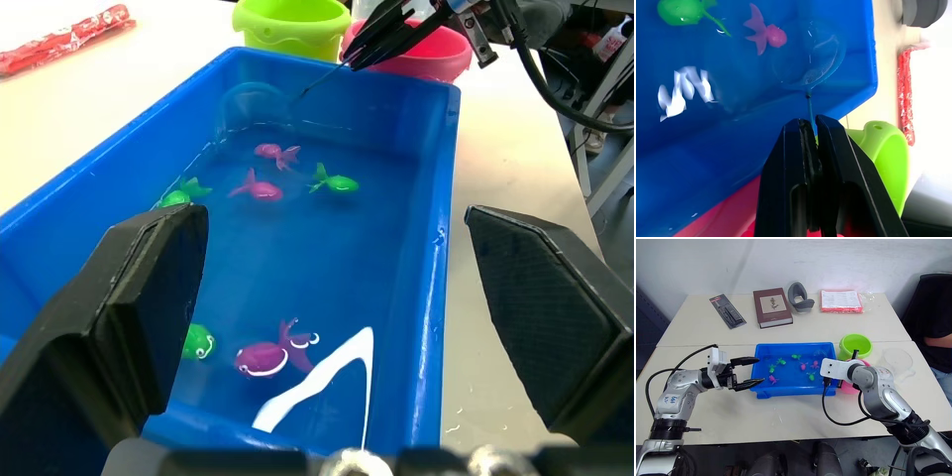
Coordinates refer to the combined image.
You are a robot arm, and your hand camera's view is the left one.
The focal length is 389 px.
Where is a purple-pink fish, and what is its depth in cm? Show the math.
Pixel: (273, 354)
Endpoints: (236, 354), (315, 343)
Apparent size = sqrt((315 - 236)^2 + (354 - 343)^2) = 80 px
Physical size: about 4.0 cm
Distance from the camera = focal length * physical size / apparent size = 389 * 4.0 / 80 = 19.4 cm
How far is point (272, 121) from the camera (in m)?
0.34
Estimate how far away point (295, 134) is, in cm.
34.3
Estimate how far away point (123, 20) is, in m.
0.55
